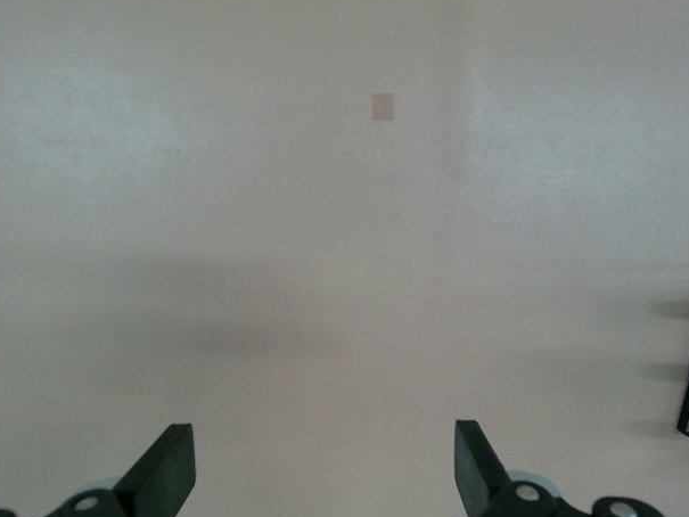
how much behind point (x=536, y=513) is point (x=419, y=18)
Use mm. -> Roughly 386 millimeters.
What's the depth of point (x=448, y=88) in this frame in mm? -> Roughly 489 millimeters.
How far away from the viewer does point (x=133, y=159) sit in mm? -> Roughly 518 millimeters.
